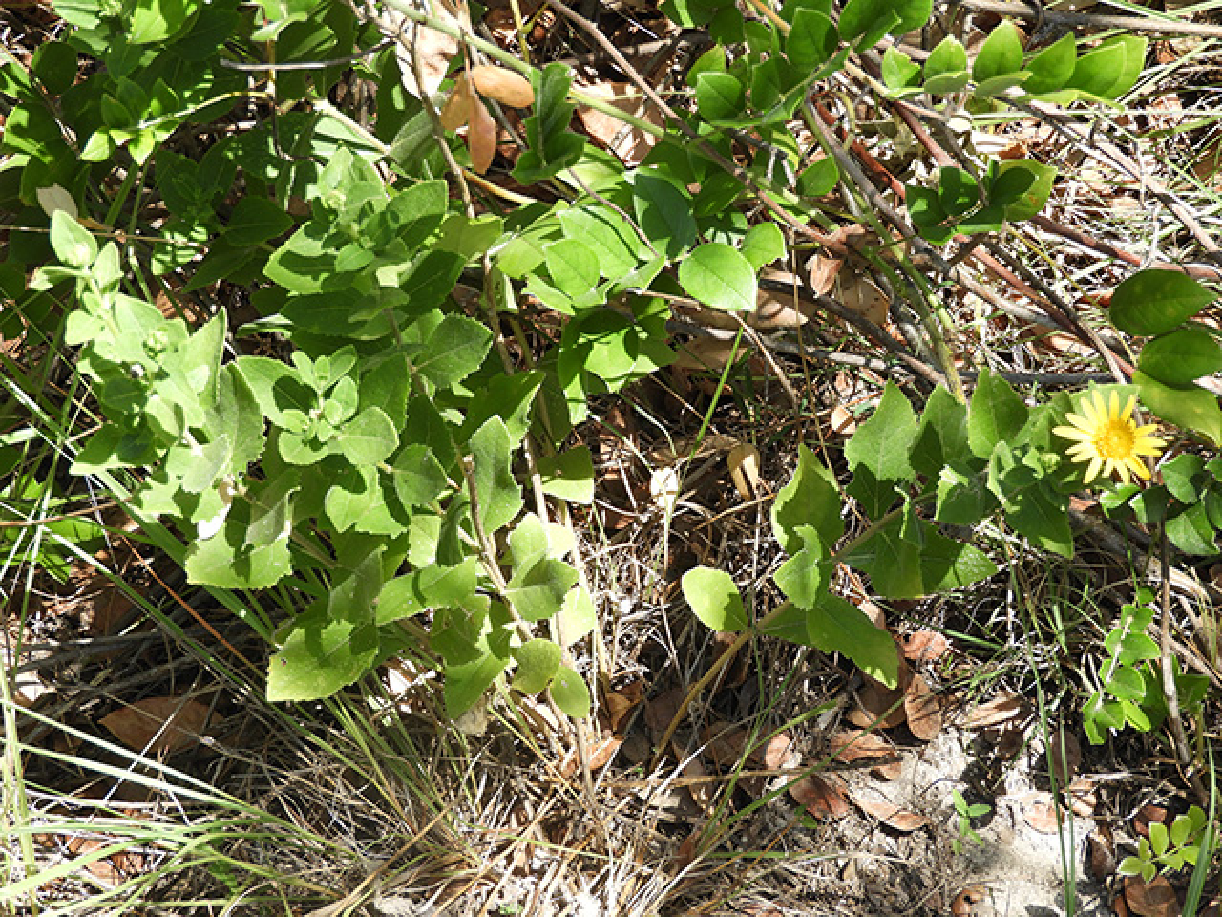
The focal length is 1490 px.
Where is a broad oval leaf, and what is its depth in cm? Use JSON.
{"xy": [720, 277], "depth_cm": 65.2}
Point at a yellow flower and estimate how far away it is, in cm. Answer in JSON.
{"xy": [1110, 438], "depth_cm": 61.5}
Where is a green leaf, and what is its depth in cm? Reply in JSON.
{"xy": [883, 451], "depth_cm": 66.0}
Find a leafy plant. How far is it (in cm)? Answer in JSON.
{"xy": [1167, 847], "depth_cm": 78.8}
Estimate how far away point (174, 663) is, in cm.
84.3
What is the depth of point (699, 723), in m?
0.830
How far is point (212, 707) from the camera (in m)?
0.838
